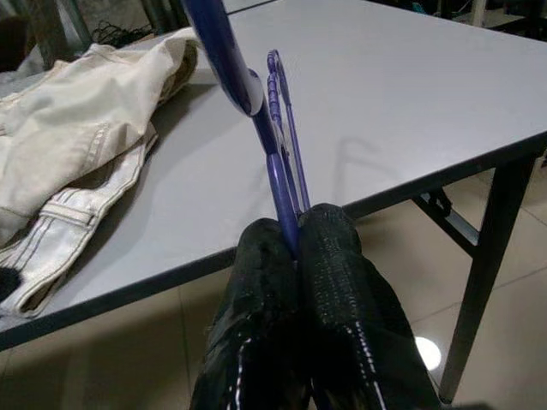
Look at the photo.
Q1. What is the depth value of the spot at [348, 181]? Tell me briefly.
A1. About 0.238 m.

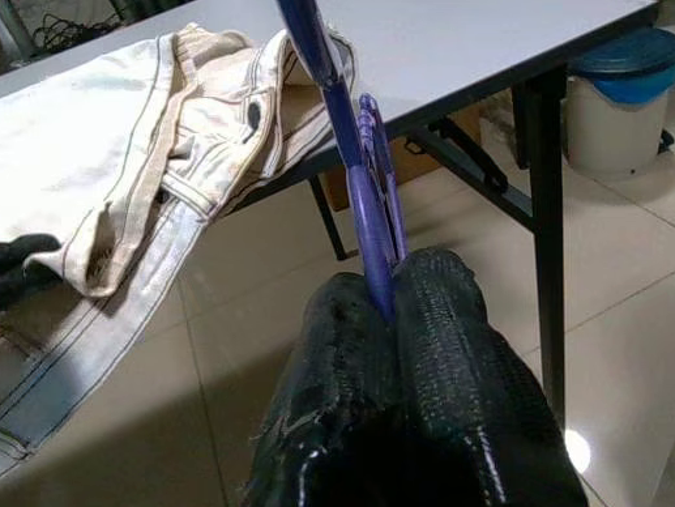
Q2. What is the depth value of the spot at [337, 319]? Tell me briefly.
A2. About 0.073 m.

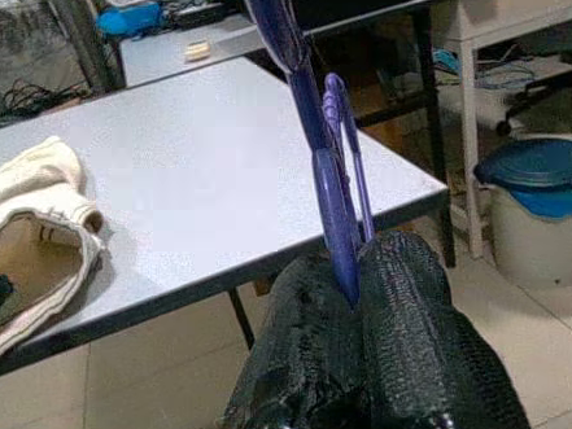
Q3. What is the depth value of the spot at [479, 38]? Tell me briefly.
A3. About 1.109 m.

